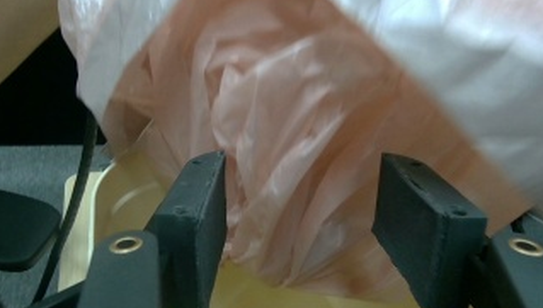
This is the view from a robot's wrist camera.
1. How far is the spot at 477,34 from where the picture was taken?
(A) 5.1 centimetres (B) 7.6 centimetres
B
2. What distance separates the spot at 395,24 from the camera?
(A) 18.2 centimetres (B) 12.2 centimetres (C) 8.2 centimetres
C
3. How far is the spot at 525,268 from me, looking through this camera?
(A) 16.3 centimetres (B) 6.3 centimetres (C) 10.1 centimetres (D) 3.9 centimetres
B
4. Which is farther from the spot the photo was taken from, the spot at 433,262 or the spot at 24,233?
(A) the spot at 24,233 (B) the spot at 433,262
A
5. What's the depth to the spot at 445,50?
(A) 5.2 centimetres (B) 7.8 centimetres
B
